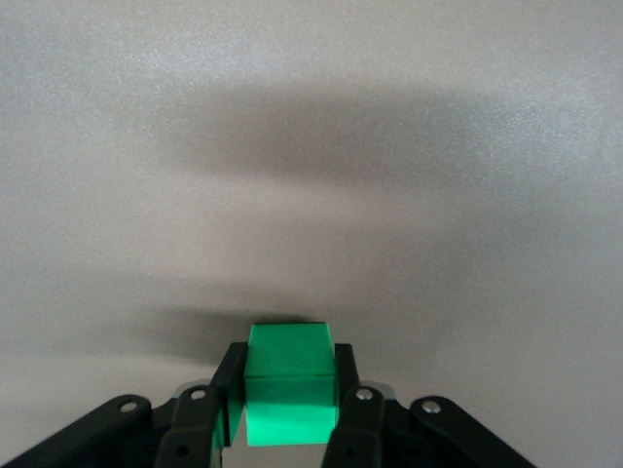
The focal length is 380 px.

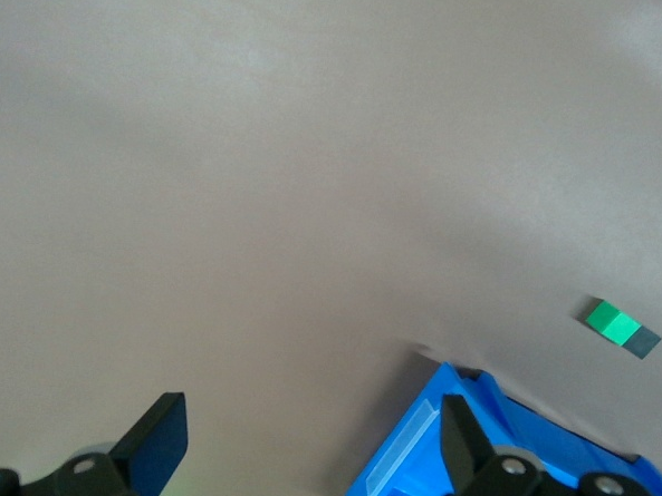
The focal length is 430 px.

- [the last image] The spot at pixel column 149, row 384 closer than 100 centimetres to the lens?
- yep
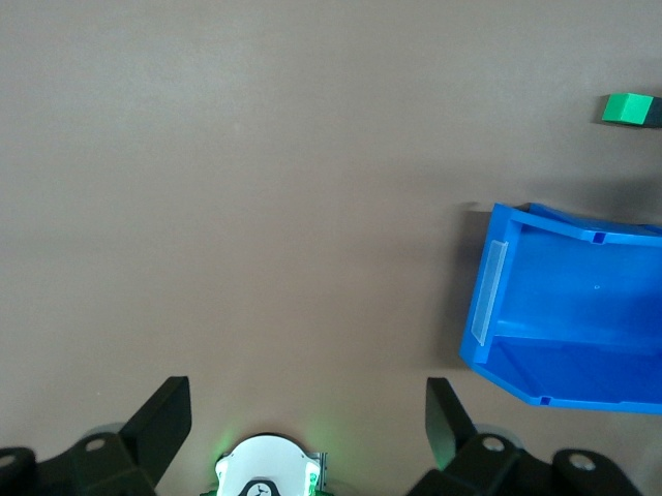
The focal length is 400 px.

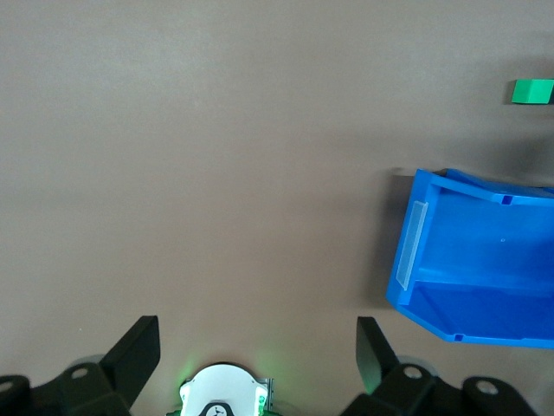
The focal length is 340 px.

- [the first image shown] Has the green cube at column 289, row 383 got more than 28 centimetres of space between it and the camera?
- nope
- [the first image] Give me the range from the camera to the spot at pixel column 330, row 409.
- 13.7 centimetres
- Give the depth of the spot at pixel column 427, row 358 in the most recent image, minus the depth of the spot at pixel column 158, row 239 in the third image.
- 11.1 centimetres
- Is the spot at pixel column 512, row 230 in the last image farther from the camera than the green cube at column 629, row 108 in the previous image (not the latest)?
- yep
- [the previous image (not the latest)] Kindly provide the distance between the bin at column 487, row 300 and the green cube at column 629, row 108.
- 30.3 centimetres
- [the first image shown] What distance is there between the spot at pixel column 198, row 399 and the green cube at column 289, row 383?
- 3.3 centimetres
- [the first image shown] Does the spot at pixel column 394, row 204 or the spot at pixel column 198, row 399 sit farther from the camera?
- the spot at pixel column 394, row 204
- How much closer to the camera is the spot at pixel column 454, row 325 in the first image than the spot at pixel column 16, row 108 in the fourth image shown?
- 35.5 centimetres
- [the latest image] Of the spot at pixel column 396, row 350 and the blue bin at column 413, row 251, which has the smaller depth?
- the blue bin at column 413, row 251
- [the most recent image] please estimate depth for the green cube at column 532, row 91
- 49.3 centimetres
